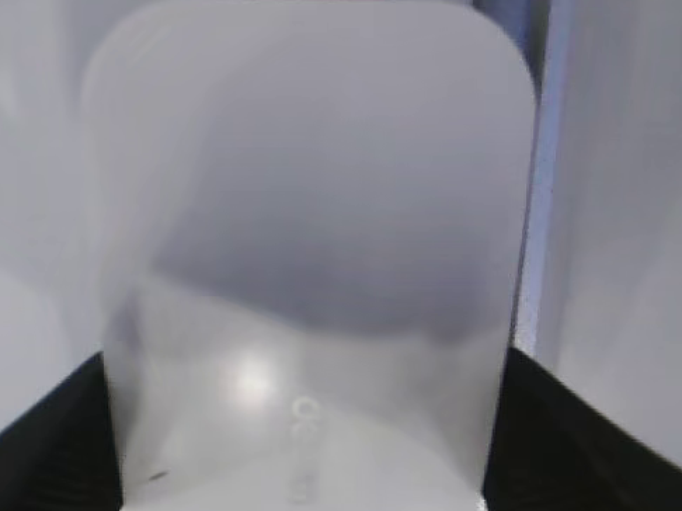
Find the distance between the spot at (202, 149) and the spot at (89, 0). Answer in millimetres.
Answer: About 67 mm.
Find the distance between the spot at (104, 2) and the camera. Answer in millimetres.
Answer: About 137 mm.
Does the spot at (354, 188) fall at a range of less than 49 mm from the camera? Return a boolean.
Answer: False
